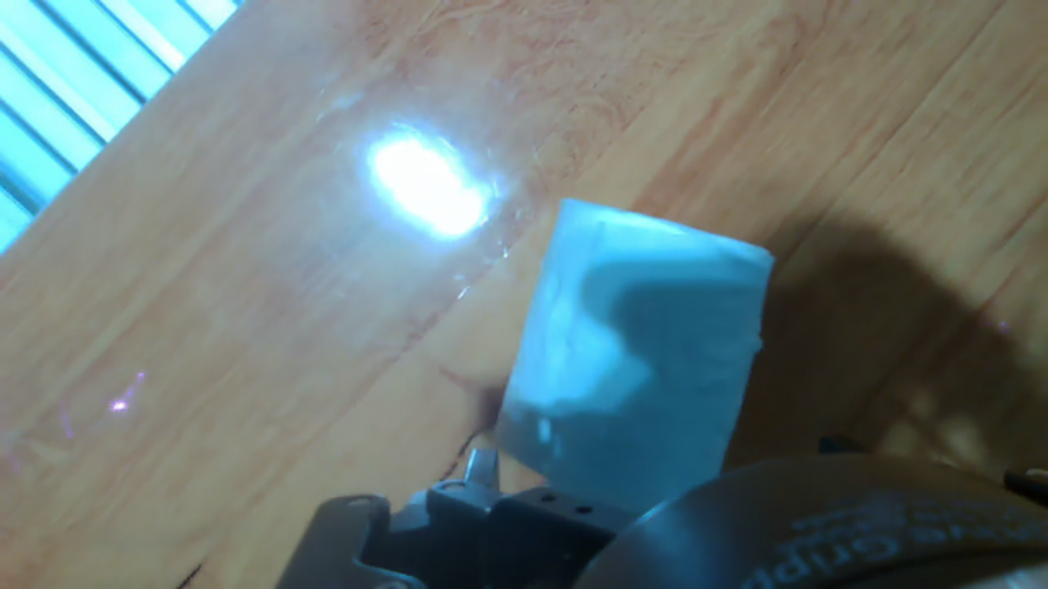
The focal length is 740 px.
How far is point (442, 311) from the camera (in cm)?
35.9
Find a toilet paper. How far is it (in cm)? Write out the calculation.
Pixel: (642, 328)
Edges: (525, 330), (742, 392)
Span in pixels = √((742 − 525)² + (392 − 330)²) = 226 px
Actual span ≈ 8.9 cm
Distance = focal length × actual span / span in pixels = 740 × 8.9 / 226 = 29.1 cm
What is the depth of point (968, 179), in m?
0.368
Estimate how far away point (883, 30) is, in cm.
35.9
